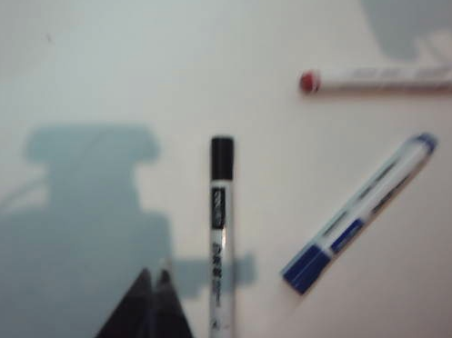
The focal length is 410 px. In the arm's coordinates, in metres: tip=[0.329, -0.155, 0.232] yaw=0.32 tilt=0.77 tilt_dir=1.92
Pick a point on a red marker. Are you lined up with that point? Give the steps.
Red marker: pixel (363, 78)
Going straight down, the gripper lands at: (185, 249)
Gap right in the picture ≈ 0.133 m
Gap up in the picture ≈ 0.130 m
Picture right, in the arm's axes = (cos(yaw), sin(yaw)) = (cos(0.32), sin(0.32)) = (0.949, 0.315)
Picture up, in the arm's axes = (-sin(yaw), cos(yaw)) = (-0.315, 0.949)
Move = gap right · picture right + gap up · picture up = 0.133 · (0.949, 0.315) + 0.130 · (-0.315, 0.949) = (0.085, 0.165) m
Target = tip + move = (0.329, -0.155) + (0.085, 0.165) = (0.414, 0.010) m
Length of the move = √(0.085² + 0.165²) = 0.186 m
Lined up (within 0.02 m)? 0.186 ≥ 0.02, so no
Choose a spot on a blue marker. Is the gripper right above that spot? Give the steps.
Blue marker: pixel (305, 269)
Going straight down, the gripper lands at: (185, 249)
Gap right in the picture ≈ 0.080 m
Gap up in the picture ≈ -0.010 m
Picture right, in the arm's axes = (cos(yaw), sin(yaw)) = (cos(0.32), sin(0.32)) = (0.949, 0.315)
Picture up, in the arm's axes = (-sin(yaw), cos(yaw)) = (-0.315, 0.949)
Move = gap right · picture right + gap up · picture up = 0.080 · (0.949, 0.315) + (-0.010) · (-0.315, 0.949) = (0.079, 0.016) m
Target = tip + move = (0.329, -0.155) + (0.079, 0.016) = (0.408, -0.139) m
Length of the move = √(0.079² + 0.016²) = 0.081 m
Lined up (within 0.02 m)? 0.081 ≥ 0.02, so no
